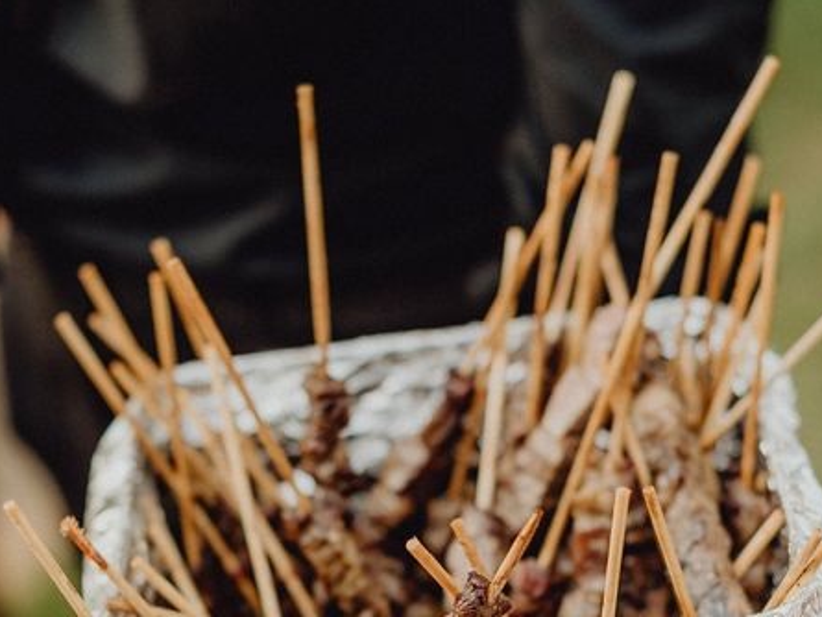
**What gripper opening do I need for the wooden skewer seen at column 649, row 294 (millimeters)? No need to be exact. Just the number.**
5

**Estimate the real-world distance between the meat chunk on stick seen at column 556, row 423 and the wooden skewer seen at column 649, row 294. (Unit: millimeters) No need to be exact. Just the number.**
53

